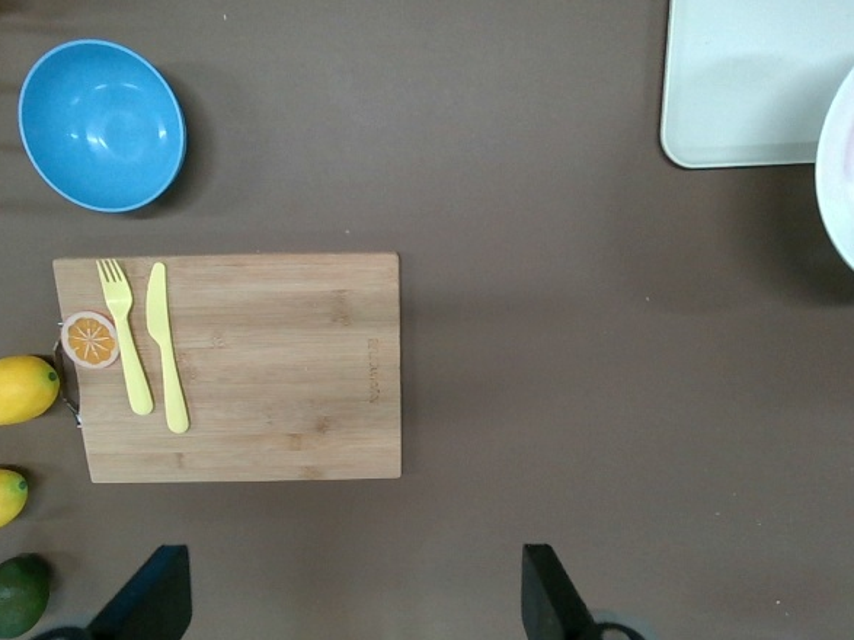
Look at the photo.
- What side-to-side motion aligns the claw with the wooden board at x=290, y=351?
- left 9.2 cm
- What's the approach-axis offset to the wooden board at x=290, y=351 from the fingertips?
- 40.0 cm
